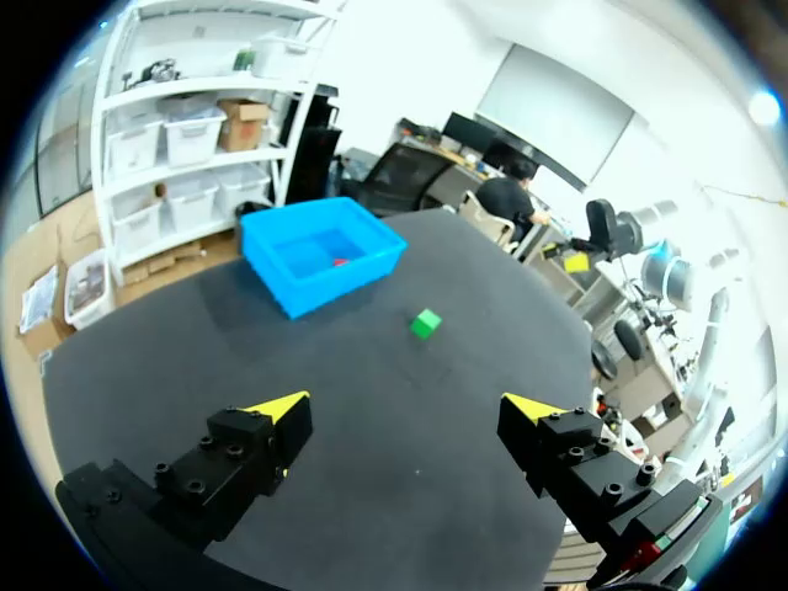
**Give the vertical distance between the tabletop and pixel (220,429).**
It's 191 mm up.

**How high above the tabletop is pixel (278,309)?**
Its height is 0 mm.

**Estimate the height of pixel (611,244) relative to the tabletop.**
Its height is 276 mm.

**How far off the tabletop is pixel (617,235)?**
It's 297 mm up.

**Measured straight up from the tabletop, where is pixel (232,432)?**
Its height is 193 mm.

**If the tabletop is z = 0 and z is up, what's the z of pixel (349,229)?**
It's 20 mm up.

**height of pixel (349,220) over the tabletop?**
Its height is 38 mm.

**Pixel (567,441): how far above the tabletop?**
It's 234 mm up.

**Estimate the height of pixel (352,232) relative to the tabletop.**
It's 19 mm up.

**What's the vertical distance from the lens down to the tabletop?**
It's 278 mm up.

